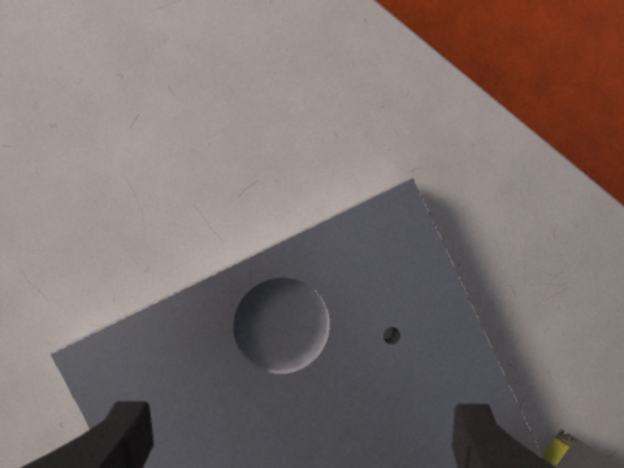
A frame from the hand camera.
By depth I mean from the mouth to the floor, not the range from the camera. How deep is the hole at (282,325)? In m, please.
0.008
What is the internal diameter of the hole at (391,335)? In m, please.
0.010
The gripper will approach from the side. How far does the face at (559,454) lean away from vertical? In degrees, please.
0
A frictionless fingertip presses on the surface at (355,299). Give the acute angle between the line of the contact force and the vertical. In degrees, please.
0
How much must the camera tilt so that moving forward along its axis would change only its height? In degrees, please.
7
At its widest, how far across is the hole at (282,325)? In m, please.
0.051
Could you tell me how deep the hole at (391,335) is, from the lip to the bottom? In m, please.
0.016
